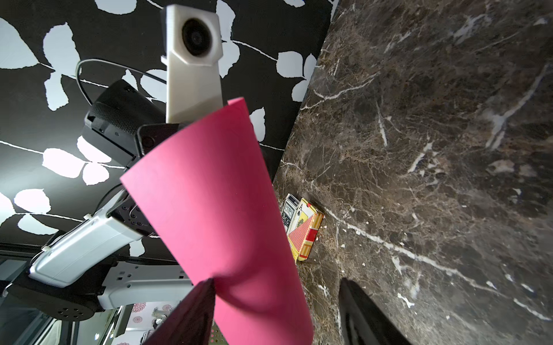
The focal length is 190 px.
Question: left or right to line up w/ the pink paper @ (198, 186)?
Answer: left

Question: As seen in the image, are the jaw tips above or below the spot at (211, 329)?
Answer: above

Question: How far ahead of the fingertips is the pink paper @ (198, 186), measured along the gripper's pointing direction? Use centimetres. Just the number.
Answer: 0.6

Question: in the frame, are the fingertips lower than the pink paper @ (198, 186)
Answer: yes

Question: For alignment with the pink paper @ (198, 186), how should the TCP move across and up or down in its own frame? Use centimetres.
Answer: 3.1 left, 5.0 up

